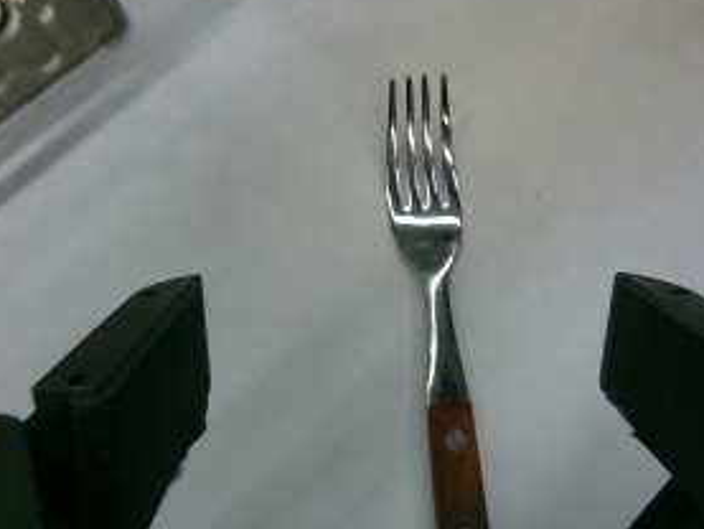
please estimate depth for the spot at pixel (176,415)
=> about 8.5 cm
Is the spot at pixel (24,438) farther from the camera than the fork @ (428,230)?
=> no
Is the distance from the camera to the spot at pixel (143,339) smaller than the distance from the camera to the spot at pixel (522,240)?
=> yes
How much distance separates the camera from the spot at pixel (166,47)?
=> about 20.9 cm
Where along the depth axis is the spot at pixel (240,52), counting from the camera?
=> about 20.8 cm
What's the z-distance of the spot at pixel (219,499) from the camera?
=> about 16.1 cm
